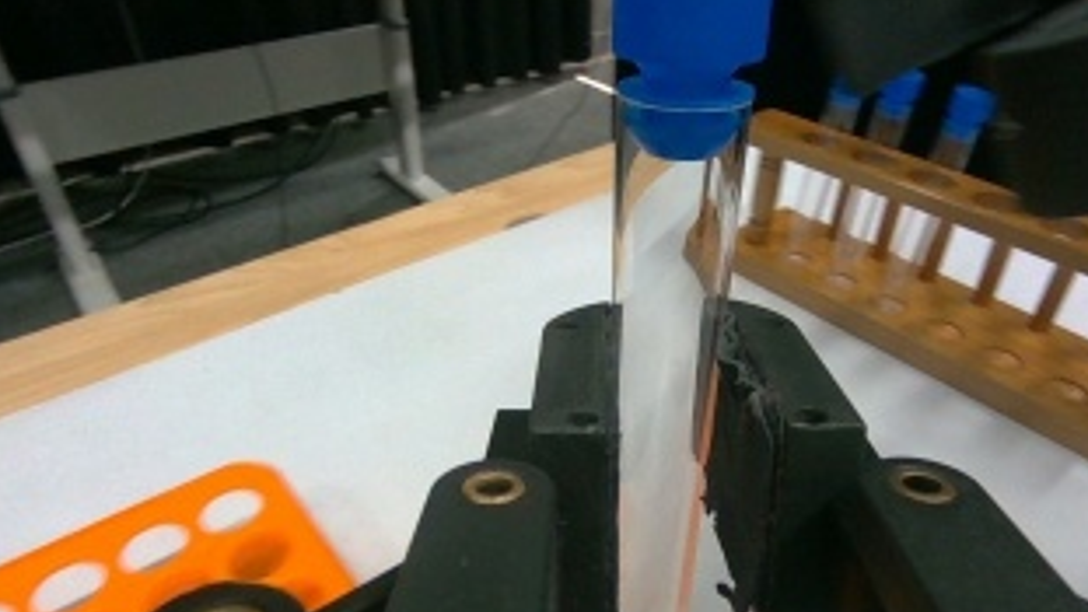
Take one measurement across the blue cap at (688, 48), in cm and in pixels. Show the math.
Real span ≈ 1.2 cm
Edges: (613, 43), (764, 54)
Apparent span = √((764 − 613)² + (54 − 43)²) = 151 px
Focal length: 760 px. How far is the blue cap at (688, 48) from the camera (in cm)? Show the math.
Depth = focal length × real span ÷ apparent span = 760 × 1.2 ÷ 151 = 6.0 cm
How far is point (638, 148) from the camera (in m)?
0.07
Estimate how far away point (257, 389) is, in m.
0.35
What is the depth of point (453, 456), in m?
0.32
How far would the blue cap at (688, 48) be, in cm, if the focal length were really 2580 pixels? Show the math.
Depth = focal length × real span ÷ apparent span = 2580 × 1.2 ÷ 151 = 20.5 cm
